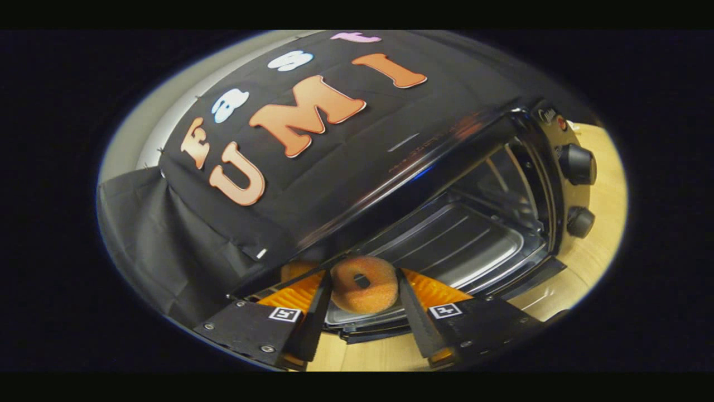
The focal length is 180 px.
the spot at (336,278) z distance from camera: 5.2 inches
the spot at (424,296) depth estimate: 3.8 inches
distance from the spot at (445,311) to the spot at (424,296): 1.1 inches
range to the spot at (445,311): 2.7 inches
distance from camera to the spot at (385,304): 4.6 inches
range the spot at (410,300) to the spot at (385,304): 1.2 inches
